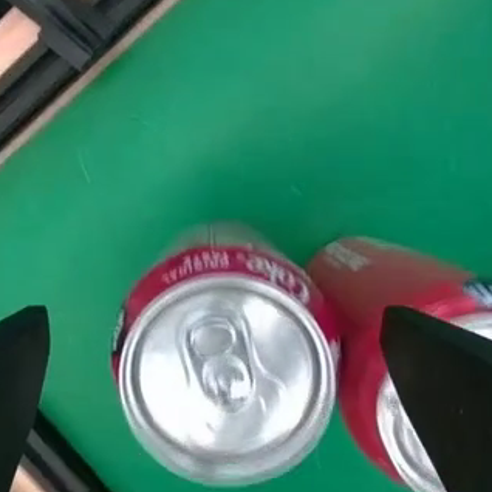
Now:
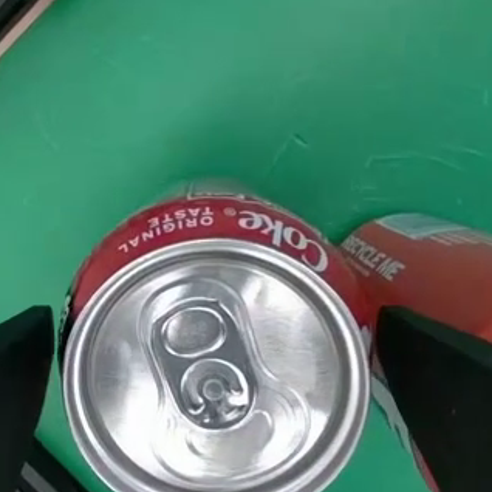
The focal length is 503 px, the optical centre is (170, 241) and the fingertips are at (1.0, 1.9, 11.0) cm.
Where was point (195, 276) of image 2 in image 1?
[215, 301]
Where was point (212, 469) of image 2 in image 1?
[222, 442]
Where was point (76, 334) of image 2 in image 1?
[129, 342]
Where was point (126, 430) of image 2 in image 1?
[163, 413]
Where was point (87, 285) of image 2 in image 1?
[136, 305]
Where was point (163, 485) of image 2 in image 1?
[189, 454]
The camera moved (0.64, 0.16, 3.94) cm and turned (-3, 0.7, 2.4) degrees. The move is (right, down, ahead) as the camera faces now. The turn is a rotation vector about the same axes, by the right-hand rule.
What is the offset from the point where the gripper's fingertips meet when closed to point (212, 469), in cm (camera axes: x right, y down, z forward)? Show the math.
Match in image 1: (222, 442)
Lens distortion: small
Without the rotation = (222, 442) rotated by (3, -0.7, -2.4) degrees = (223, 410)
Shift in y = 410 − 469 = -59 px
Pixels from centre = 410 − 241 = 169 px
Depth = (focal length × move down − pixels from centre × move ahead) / shift = (503 × 0.16 − 169 × 3.94) / (-59) = (80.48 − 665.86) / (-59) = -585.38 / (-59) = 9.9 cm
Right of the camera = (x − centre x) × depth / focal length = (212 − 170) × 9.9 / 503 = 0.8 cm
Down from the camera = (y − centre y) × depth / focal length = (469 − 241) × 9.9 / 503 = 4.5 cm
Offset = (right, down, depth) − fingertips = (0.8, 4.5, 9.9) − (1.0, 1.9, 11.0) = (-0.2, 2.6, -1.1) cm
Between the fingers? no
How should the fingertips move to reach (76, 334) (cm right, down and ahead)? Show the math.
Match in image 1: (129, 342)
Lens distortion: small
Without the rotation = (129, 342) rotated by (3, -0.7, -2.4) degrees = (127, 317)
Shift in x = 127 − 76 = 51 px
Pixels from centre = 127 − 170 = -43 px
Depth = (focal length × move right − pixels from centre × move ahead) / shift = (503 × 0.64 − (-43) × 3.94) / 51 = (321.92 − (-169.42)) / 51 = 491.34 / 51 = 9.6 cm
Right of the camera = (x − centre x) × depth / focal length = (76 − 170) × 9.6 / 503 = -1.8 cm
Down from the camera = (y − centre y) × depth / focal length = (334 − 241) × 9.6 / 503 = 1.8 cm
Offset = (right, down, depth) − fingertips = (-1.8, 1.8, 9.6) − (1.0, 1.9, 11.0) = (-2.8, -0.1, -1.4) cm
Between the fingers? maybe
